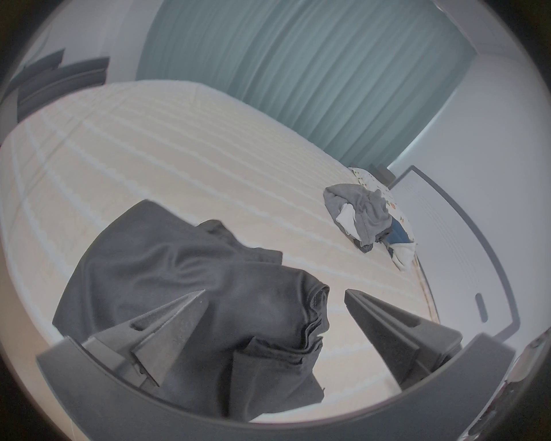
- For the surface at x=325, y=146 and the surface at x=273, y=336, whose distance to the camera is larger?
- the surface at x=325, y=146
- Depth check: which is nearer the camera, the surface at x=288, y=141 or the surface at x=345, y=119?
- the surface at x=288, y=141
- Which object, the surface at x=300, y=95 or the surface at x=293, y=322, has more distance to the camera?
- the surface at x=300, y=95
- Let me know the depth of the surface at x=231, y=256.
- 18.8 cm
- What is the Euclidean distance between the surface at x=231, y=256 and the surface at x=293, y=322?
- 12.0 cm
- How far from the surface at x=288, y=141 is the surface at x=325, y=146?
- 85.3 cm
